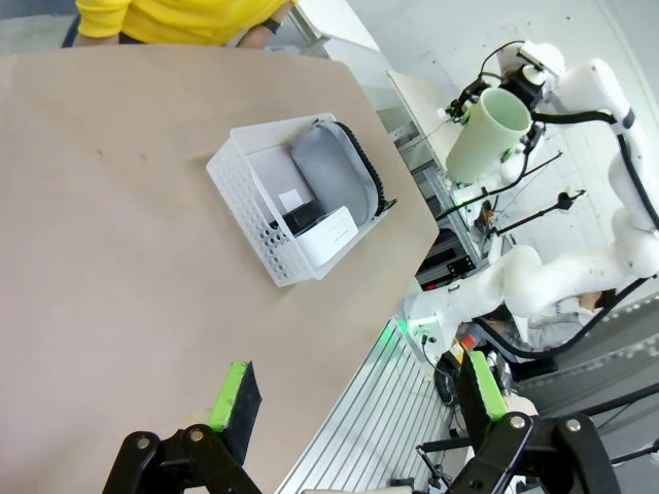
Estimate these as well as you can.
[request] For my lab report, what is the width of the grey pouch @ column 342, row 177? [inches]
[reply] 4.1 in
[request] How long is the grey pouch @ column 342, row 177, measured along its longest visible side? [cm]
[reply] 18.0 cm
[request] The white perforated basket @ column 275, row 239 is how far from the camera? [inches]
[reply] 18.1 in
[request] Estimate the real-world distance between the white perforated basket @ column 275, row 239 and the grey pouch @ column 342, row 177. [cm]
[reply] 20.5 cm
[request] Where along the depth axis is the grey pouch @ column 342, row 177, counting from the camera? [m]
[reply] 0.610 m
